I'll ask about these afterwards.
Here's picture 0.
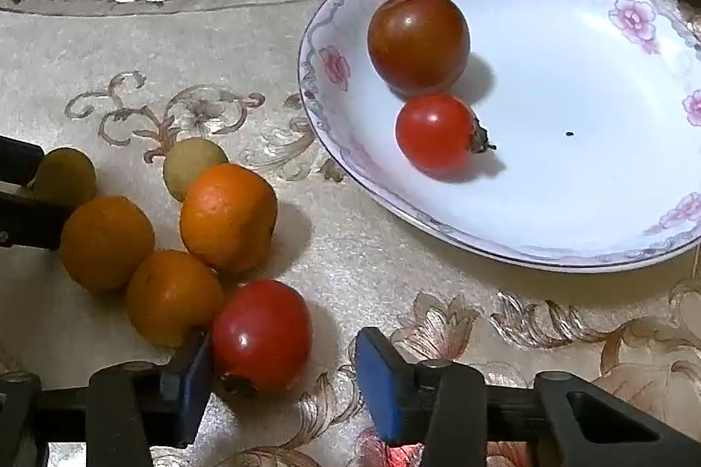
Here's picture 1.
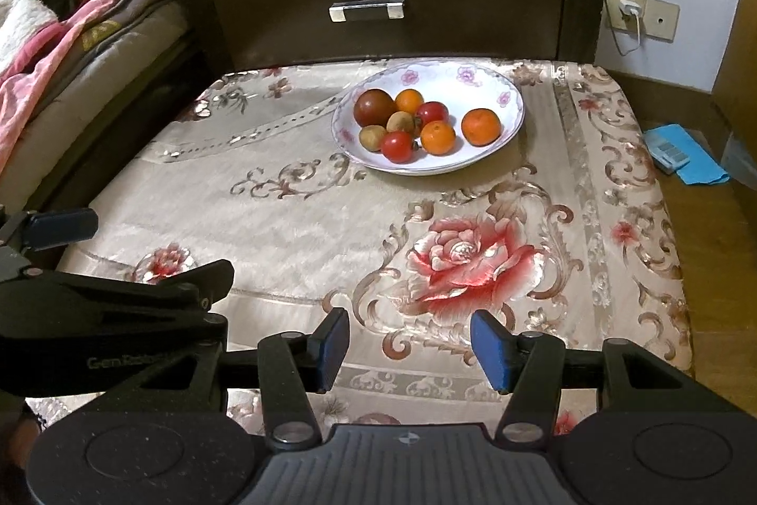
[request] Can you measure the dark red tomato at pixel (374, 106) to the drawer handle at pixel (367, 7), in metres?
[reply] 0.147 m.
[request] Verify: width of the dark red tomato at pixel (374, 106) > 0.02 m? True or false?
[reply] True.
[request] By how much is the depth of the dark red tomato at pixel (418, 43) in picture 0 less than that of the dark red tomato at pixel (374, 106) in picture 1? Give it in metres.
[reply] 0.154 m.
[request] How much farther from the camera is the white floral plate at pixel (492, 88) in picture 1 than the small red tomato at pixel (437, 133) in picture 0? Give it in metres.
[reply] 0.196 m.
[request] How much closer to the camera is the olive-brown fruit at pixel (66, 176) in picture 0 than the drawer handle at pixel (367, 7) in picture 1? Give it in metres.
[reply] 0.198 m.
